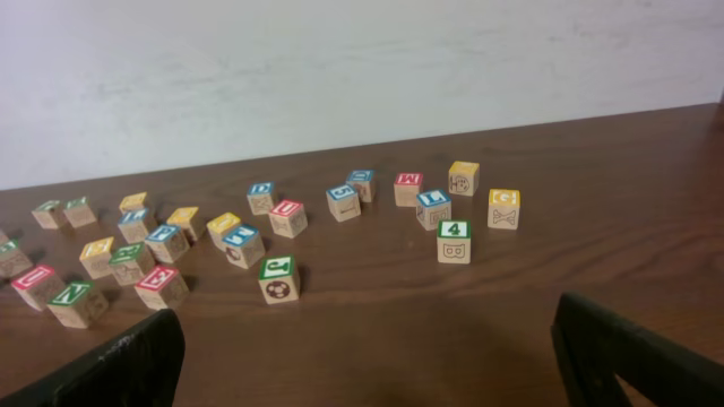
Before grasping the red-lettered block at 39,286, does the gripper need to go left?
yes
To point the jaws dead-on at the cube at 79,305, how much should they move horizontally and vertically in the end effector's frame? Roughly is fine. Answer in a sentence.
To center the cube at 79,305 on the tool axis, the gripper moves 10 inches to the left and 6 inches down.
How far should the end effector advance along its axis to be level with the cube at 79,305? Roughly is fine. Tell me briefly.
The cube at 79,305: 7 inches.
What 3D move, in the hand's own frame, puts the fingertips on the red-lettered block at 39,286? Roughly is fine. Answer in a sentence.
Shift 13 inches to the left, 6 inches down and 9 inches forward.
